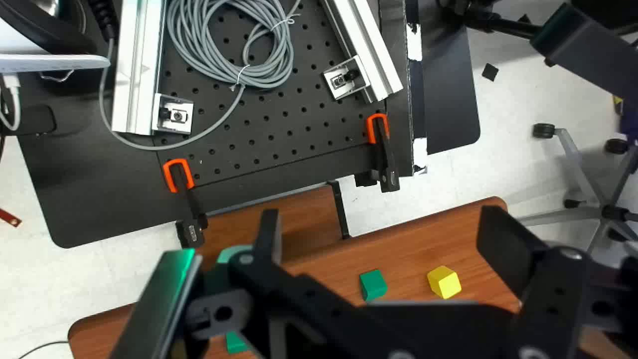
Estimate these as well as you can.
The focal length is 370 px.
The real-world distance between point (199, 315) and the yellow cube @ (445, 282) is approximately 44.7 centimetres.
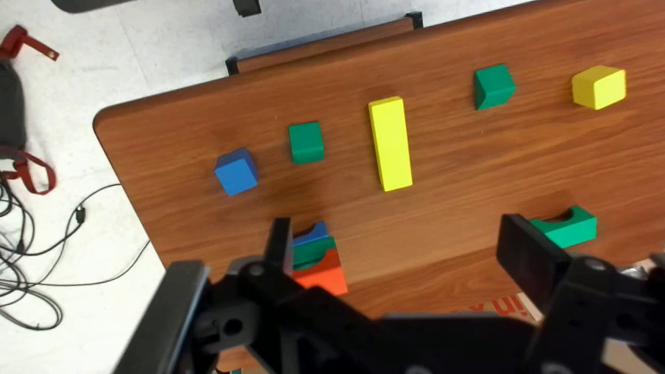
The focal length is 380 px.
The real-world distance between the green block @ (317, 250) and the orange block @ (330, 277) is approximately 4.2 centimetres.
